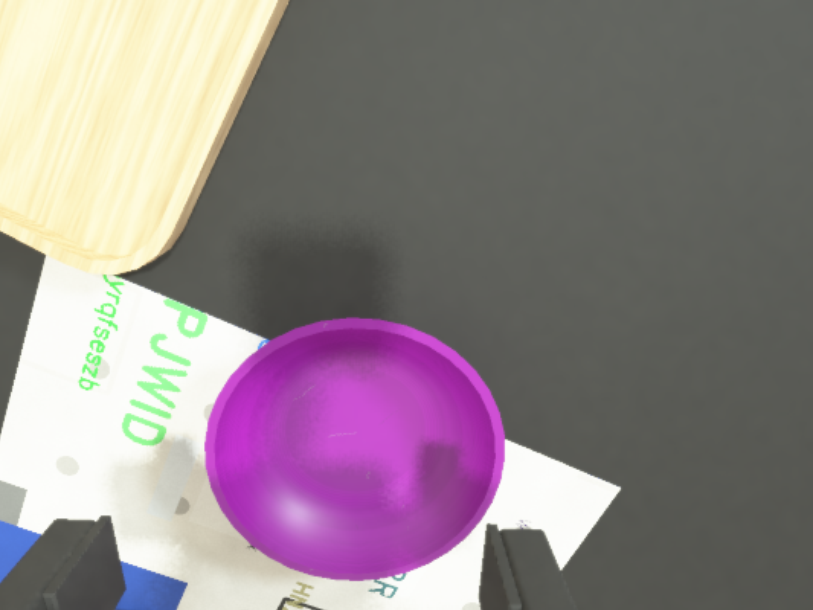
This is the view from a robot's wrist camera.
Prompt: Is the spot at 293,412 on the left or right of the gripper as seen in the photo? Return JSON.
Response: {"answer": "left"}

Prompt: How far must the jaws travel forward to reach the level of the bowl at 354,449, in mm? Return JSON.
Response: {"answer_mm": 74}

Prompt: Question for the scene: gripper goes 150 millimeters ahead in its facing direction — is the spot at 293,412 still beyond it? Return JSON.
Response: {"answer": false}

